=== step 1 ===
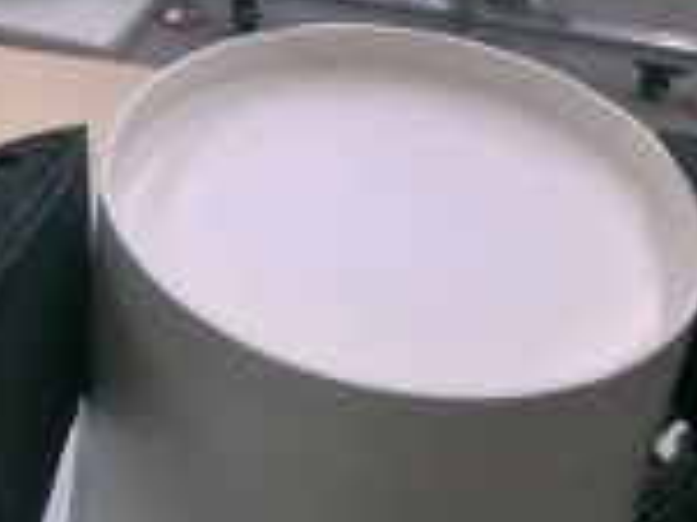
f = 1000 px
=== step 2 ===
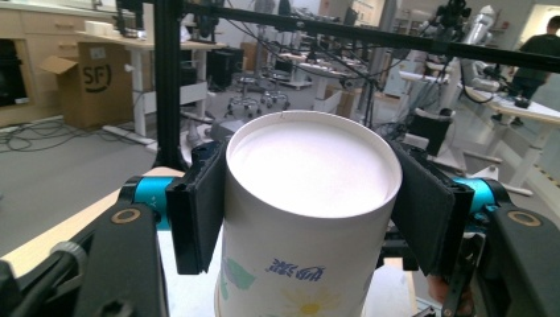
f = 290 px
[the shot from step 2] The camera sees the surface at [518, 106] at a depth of 2.24 metres.
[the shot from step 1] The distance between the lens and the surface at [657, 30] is 1.84 metres.
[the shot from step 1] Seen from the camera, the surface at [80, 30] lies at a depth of 1.61 metres.
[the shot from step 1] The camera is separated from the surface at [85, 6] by 1.68 metres.
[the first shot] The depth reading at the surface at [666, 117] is 1.64 metres.
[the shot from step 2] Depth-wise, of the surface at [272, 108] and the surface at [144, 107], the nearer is the surface at [144, 107].
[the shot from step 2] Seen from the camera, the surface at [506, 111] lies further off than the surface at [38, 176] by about 0.60 metres.
